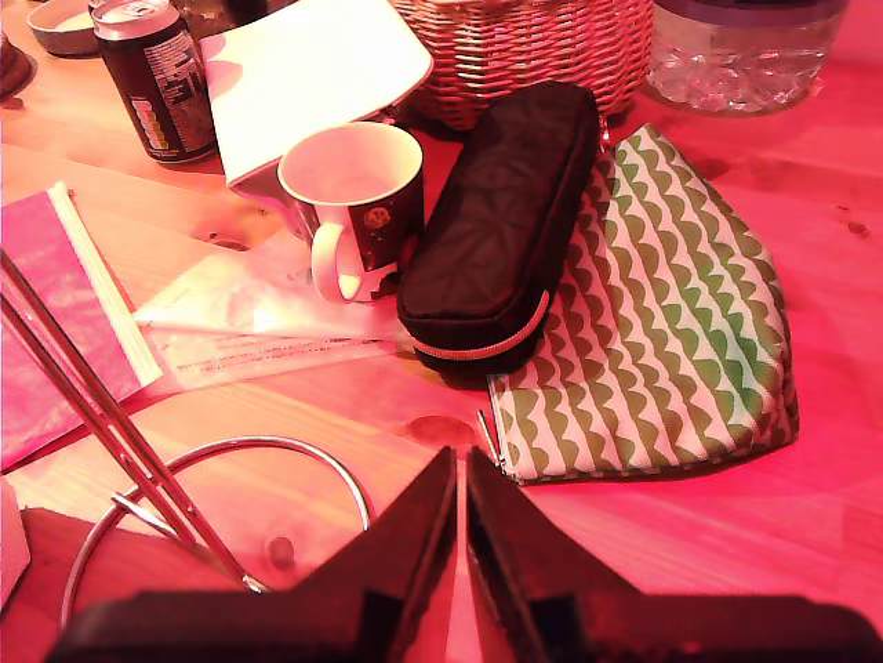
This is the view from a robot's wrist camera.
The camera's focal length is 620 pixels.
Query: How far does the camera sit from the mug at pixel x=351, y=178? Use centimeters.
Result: Roughly 38.2 cm
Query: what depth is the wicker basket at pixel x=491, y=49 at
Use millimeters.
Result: Roughly 434 mm
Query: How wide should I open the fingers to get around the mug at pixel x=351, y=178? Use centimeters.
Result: Roughly 6.9 cm
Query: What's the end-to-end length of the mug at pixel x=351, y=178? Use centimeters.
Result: Roughly 9.8 cm
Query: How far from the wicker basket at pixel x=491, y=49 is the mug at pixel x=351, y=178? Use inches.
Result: Roughly 5.7 in
